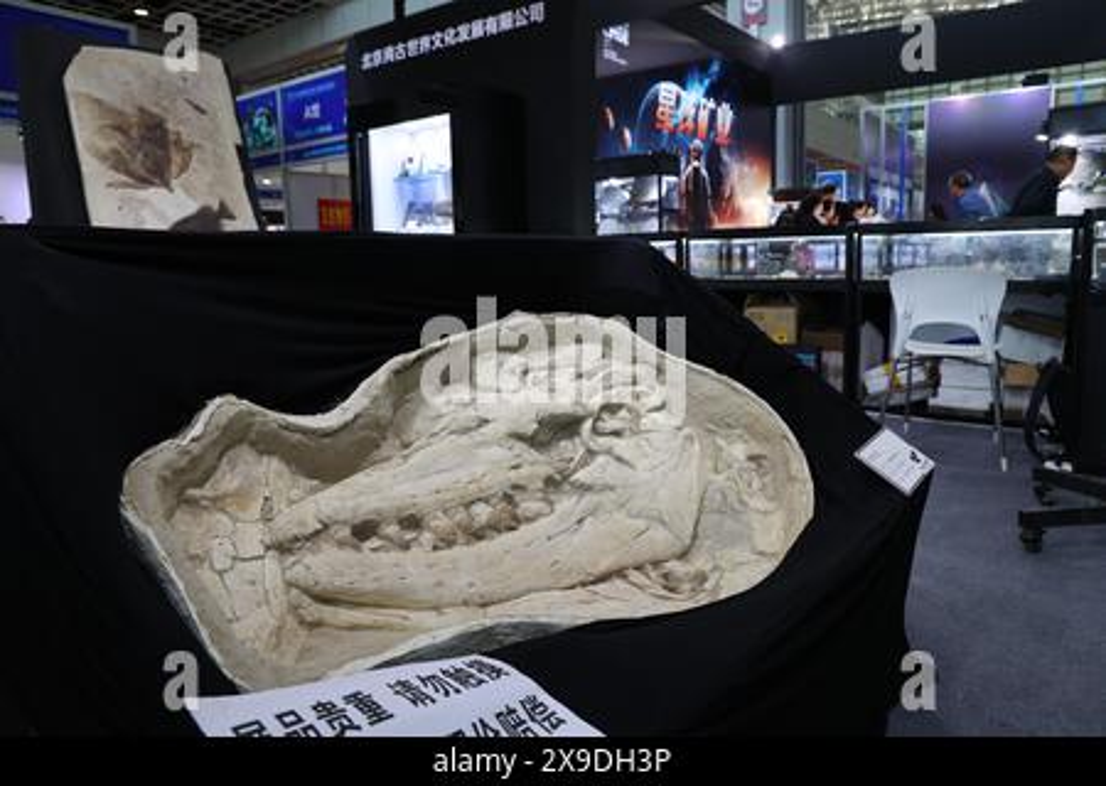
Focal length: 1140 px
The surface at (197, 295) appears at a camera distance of 2.33 m.
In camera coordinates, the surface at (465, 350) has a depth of 2.61 m.
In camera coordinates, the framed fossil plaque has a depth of 2.77 m.
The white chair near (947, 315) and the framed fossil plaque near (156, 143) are 3.27 m apart.
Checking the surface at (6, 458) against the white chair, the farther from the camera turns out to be the white chair.
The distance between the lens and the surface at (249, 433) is 2.35 m.
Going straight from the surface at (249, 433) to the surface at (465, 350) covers 0.53 m.
